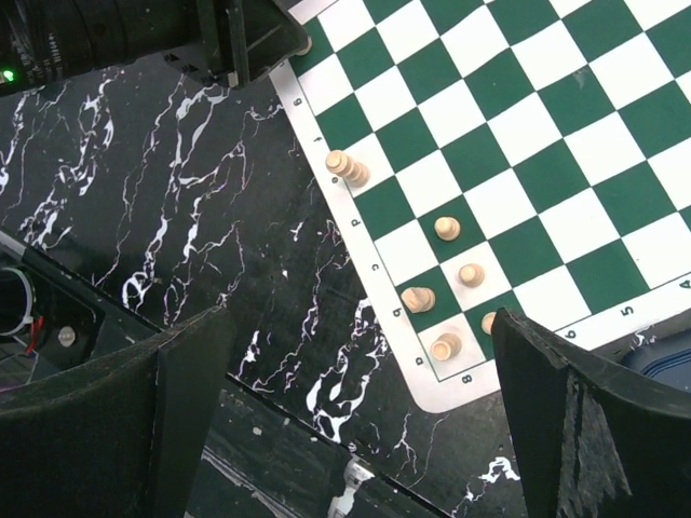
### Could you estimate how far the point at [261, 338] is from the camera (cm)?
I'd estimate 38.1 centimetres.

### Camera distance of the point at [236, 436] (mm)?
Around 390 millimetres.

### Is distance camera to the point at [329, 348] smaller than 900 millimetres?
yes

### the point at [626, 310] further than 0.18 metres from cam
yes

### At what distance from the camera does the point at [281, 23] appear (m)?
Somewhere near 0.325 metres.

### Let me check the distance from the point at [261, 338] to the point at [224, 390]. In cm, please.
~6.0 centimetres

